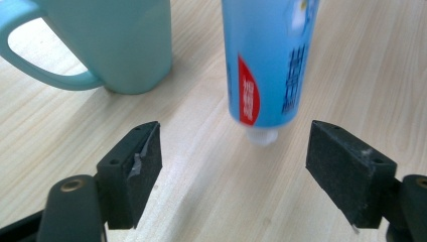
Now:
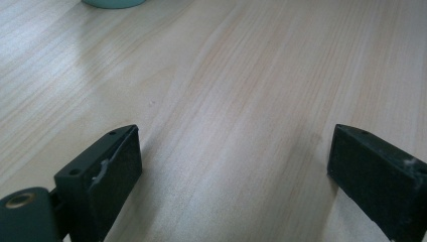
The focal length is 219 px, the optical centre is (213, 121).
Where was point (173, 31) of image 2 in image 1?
[174, 120]
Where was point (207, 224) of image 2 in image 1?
out of view
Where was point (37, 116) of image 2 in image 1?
hidden
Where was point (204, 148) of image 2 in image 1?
[192, 225]
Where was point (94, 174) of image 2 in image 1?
on the gripper
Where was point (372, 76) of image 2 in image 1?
hidden
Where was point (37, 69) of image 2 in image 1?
[71, 150]
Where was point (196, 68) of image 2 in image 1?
[190, 156]
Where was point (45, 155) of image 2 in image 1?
hidden
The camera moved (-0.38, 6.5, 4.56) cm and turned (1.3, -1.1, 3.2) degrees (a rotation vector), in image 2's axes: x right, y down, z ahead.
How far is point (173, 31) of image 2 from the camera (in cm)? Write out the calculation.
Match in image 1: (174, 120)
Lens distortion: small
Without the rotation = (174, 120) rotated by (-1.3, 1.1, -3.2) degrees = (178, 127)
Parallax in y = 127 - 31 = 96 px
Pixels from centre = 127 - 121 = 6 px
Depth = (focal length · move down - pixels from centre · move ahead) / parallax = (219 · 6.5 - 6 · 4.56) / 96 = (1423.5 - 27.36) / 96 = 1396.14 / 96 = 14.5 cm
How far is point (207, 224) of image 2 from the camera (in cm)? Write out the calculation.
Match in image 1: out of view, so can't triangulate
Estimated depth ≈ 9.2 cm
